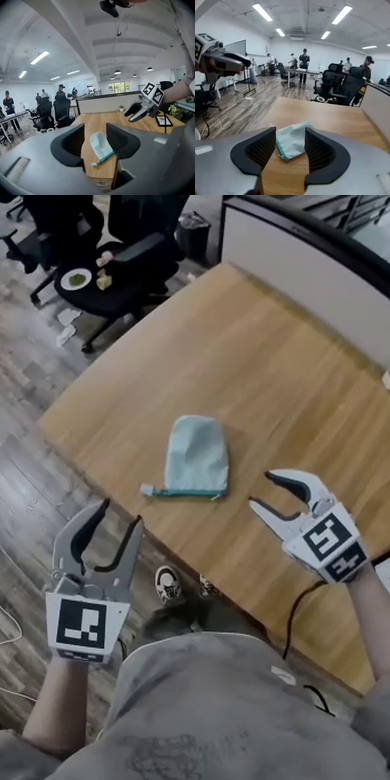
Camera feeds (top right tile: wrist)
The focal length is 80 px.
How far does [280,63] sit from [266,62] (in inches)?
112.83

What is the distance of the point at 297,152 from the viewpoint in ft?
0.84

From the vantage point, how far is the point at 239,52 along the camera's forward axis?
182.8 centimetres

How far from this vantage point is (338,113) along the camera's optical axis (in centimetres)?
53.2

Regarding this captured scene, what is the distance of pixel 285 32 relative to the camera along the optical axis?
14.018 ft

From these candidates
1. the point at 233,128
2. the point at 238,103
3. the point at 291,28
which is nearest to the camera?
the point at 233,128

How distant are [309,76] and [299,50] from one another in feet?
6.87

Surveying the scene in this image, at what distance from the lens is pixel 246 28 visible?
260.5 cm

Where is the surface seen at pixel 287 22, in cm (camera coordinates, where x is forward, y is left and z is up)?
(311.4, 25.0, 417.4)

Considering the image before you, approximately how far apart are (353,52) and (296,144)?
7.00m

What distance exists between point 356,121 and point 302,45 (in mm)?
5888

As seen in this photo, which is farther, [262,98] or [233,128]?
[262,98]

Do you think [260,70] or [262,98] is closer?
[262,98]

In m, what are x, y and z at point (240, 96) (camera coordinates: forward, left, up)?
(2.199, 1.687, 0.023)

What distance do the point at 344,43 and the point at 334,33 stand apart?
3.594ft

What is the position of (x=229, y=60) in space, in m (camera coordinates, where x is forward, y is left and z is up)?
(0.154, 0.168, 0.097)

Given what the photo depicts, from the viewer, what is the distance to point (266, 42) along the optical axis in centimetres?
464.9

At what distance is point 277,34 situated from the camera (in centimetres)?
463.0

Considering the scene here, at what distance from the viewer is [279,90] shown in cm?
293.8

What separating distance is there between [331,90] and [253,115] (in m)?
1.83

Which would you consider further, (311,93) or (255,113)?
(311,93)

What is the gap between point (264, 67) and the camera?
197.28 inches

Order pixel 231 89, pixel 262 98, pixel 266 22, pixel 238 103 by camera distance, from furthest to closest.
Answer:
pixel 266 22 > pixel 231 89 > pixel 262 98 > pixel 238 103
